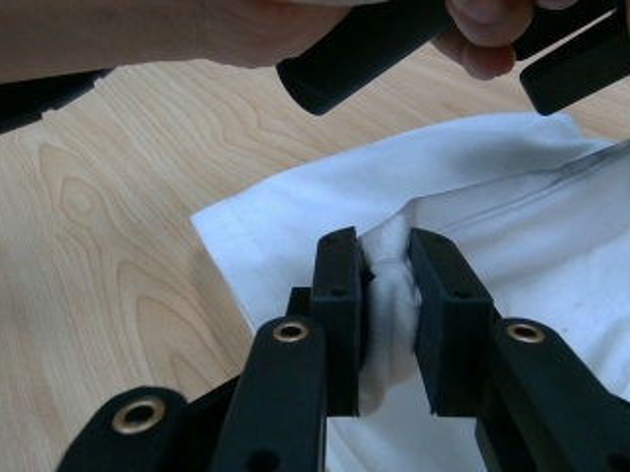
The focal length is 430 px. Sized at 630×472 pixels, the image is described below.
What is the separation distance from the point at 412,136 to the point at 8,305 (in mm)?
234

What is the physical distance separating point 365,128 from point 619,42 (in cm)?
18.9

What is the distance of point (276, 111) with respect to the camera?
0.31 meters

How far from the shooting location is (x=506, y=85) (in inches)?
11.59

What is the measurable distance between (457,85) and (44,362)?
296 millimetres

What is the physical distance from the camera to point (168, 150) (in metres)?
0.29

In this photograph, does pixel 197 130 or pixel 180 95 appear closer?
pixel 197 130

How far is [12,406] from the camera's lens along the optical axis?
17.9cm

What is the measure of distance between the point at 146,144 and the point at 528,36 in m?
0.26

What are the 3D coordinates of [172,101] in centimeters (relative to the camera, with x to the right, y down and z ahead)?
(-11.0, -10.4, 33.7)

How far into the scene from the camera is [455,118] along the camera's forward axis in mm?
272

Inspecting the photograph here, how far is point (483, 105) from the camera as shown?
282 mm

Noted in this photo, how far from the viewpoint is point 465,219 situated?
14.8 centimetres

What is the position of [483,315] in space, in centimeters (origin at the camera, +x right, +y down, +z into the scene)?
(3.0, 1.4, 7.4)

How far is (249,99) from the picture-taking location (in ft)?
1.07

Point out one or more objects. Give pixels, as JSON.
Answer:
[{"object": "cloth", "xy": [518, 266]}]

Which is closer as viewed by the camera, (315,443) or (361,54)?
(315,443)

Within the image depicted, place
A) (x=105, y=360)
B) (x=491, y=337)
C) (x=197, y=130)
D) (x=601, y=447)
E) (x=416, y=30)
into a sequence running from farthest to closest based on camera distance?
(x=197, y=130)
(x=105, y=360)
(x=416, y=30)
(x=491, y=337)
(x=601, y=447)
